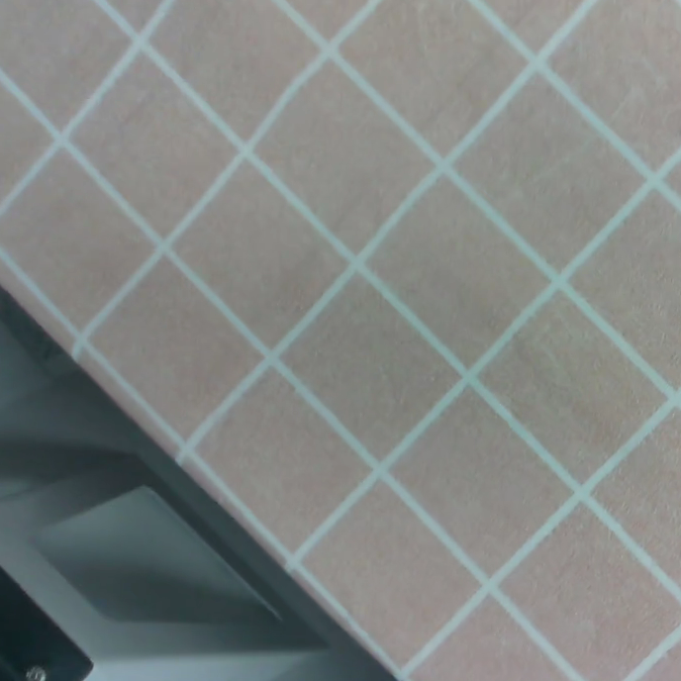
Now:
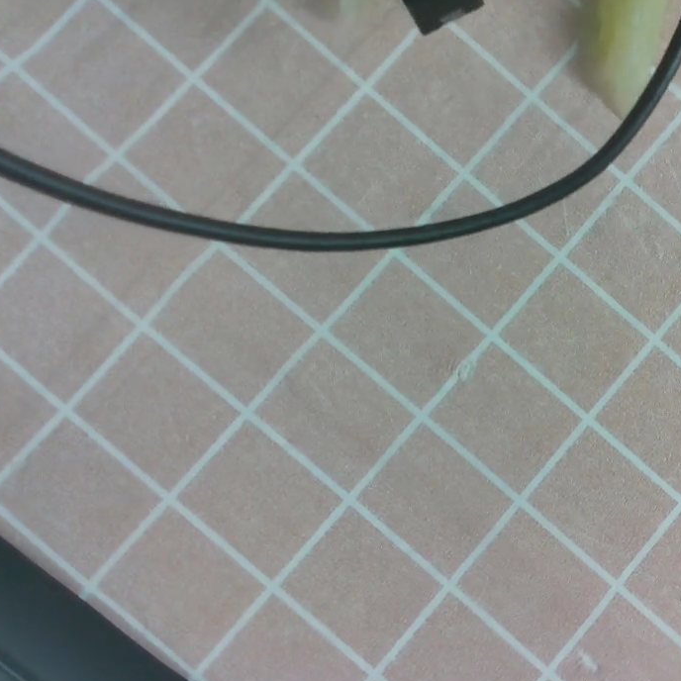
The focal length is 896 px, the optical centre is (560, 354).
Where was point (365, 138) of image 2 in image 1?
[627, 28]
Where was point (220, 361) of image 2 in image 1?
[438, 313]
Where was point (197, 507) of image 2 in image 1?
[410, 483]
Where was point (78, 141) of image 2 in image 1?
[286, 36]
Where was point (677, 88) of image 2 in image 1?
out of view
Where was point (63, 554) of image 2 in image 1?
[267, 521]
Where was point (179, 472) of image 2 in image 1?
[391, 444]
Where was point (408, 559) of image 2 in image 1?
[650, 574]
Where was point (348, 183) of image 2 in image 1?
[601, 90]
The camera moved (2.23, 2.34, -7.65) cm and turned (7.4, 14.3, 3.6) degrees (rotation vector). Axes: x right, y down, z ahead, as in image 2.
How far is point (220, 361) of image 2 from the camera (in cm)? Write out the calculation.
In image 1: (438, 313)
Lens distortion: small
With the camera's turn undone = (438, 313) rotated by (-7.4, -14.3, -3.6) degrees = (197, 446)
Disparity in y = 446 − 361 = 85 px
Pixels from centre = 446 − 354 = 92 px
Depth = (focal length × move down − pixels from centre × move ahead) / disparity = (896 × 2.34 − 92 × (-7.65)) / 85 = (2096.64 − (-703.8)) / 85 = 2800.44 / 85 = 32.9 cm
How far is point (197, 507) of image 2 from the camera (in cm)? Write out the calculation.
In image 1: (410, 483)
Lens distortion: small
With the camera's turn undone = (410, 483) rotated by (-7.4, -14.3, -3.6) degrees = (170, 638)
Disparity in y = 638 − 507 = 131 px
Pixels from centre = 638 − 354 = 284 px
Depth = (focal length × move down − pixels from centre × move ahead) / disparity = (896 × 2.34 − 284 × (-7.65)) / 131 = (2096.64 − (-2172.6)) / 131 = 4269.24 / 131 = 32.6 cm
